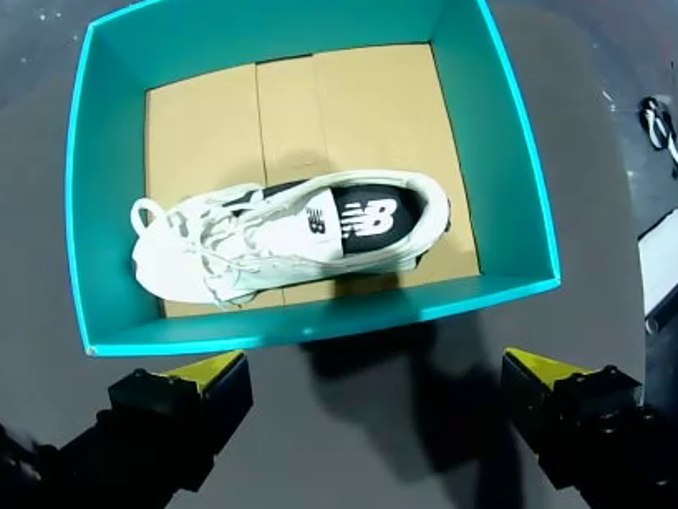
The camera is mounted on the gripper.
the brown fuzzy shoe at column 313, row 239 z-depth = not visible
